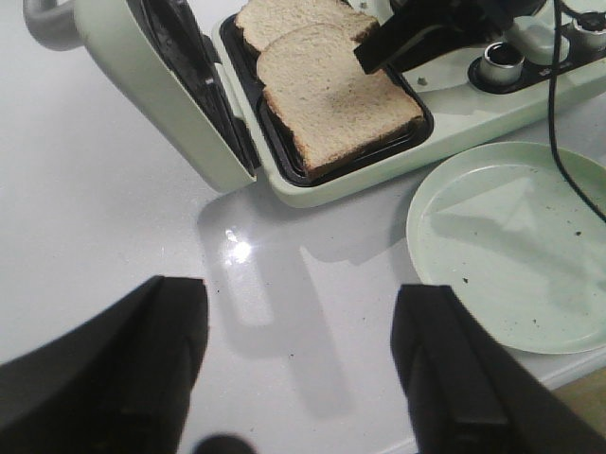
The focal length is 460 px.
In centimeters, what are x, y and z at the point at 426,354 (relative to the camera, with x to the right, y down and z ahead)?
(2.3, 2.8, 8.9)

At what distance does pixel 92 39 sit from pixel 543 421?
0.766 feet

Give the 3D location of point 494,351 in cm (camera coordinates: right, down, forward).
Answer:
(3.6, 2.7, 8.7)

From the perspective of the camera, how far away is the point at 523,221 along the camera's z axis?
1.269 feet

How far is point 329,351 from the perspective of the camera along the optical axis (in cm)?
36.0

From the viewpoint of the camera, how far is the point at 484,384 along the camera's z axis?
0.079 metres

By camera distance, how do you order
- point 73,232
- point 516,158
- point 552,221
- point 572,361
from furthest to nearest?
point 73,232 → point 516,158 → point 552,221 → point 572,361

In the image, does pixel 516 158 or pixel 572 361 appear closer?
pixel 572 361

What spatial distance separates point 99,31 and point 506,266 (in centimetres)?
32.3

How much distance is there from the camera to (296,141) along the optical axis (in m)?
0.375

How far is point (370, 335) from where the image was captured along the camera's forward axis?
36.2 cm

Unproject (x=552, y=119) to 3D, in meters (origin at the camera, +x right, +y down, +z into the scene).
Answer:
(0.209, -0.073, 0.394)

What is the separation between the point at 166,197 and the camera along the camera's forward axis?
46.4 cm

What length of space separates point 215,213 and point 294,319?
0.133 m

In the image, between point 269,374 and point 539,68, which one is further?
point 539,68

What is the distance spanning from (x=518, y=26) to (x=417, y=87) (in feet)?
0.297

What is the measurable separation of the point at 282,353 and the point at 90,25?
261 mm

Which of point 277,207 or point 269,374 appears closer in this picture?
point 269,374

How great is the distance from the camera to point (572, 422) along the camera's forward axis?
70mm

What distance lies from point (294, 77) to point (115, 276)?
0.788 feet

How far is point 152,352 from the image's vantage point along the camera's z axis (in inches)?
3.42

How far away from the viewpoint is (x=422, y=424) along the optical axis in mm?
90

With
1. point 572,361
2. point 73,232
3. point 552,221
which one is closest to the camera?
point 572,361
